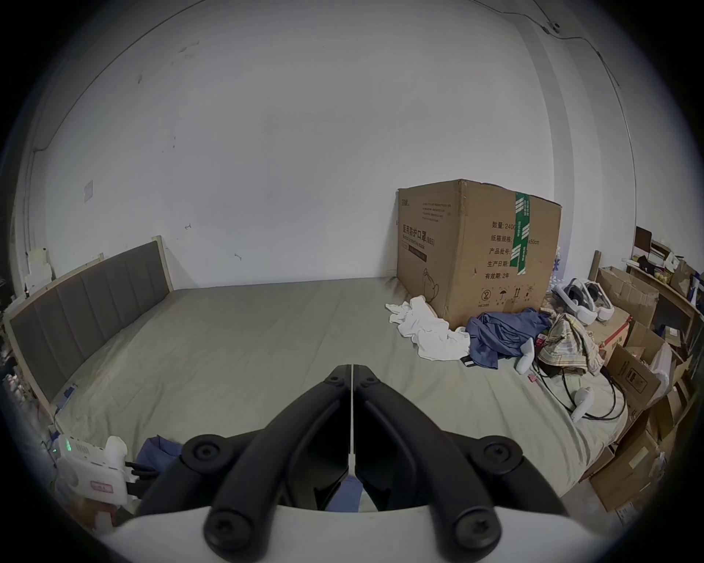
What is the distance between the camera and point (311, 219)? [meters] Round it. 1.07 m
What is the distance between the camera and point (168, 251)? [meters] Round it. 1.02 m
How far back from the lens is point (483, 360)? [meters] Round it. 0.50 m
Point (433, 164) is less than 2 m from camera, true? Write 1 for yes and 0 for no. 1
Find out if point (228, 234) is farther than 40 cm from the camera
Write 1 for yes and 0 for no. 1
